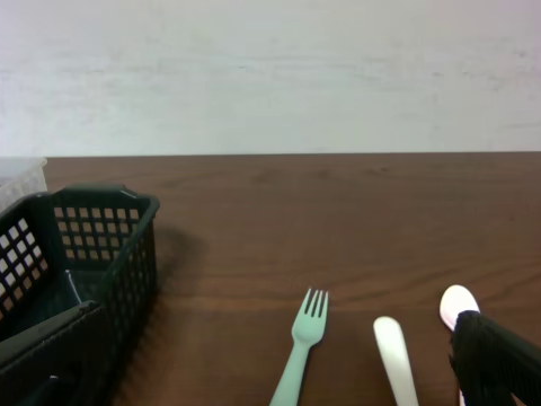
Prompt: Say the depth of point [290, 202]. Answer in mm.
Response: 486 millimeters

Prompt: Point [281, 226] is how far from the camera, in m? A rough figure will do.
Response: 0.44 meters

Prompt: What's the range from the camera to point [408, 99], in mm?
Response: 556 millimeters

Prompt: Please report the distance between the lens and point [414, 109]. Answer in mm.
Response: 564 millimeters

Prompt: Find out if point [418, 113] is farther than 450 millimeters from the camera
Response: Yes

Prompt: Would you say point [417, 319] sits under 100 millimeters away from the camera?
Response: No

